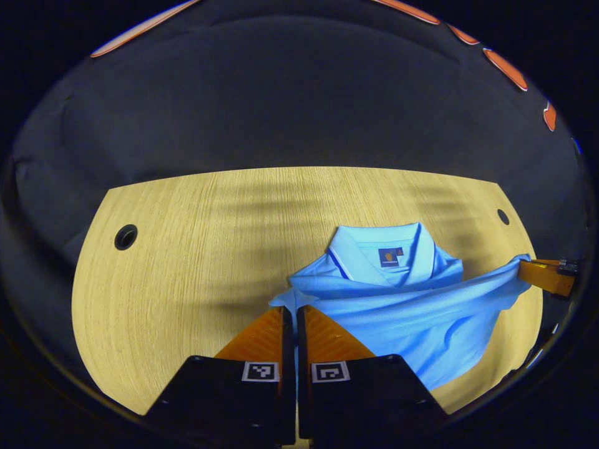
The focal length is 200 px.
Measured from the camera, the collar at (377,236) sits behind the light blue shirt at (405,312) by nine centimetres.
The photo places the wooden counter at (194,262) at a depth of twenty-five centimetres.
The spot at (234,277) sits twenty-four centimetres from the camera.
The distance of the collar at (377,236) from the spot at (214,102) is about thirty-two centimetres.
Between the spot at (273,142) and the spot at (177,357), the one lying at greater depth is the spot at (273,142).
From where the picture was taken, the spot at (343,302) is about twenty centimetres away.
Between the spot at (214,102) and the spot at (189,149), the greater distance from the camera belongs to the spot at (189,149).
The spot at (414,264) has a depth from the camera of twenty-five centimetres.
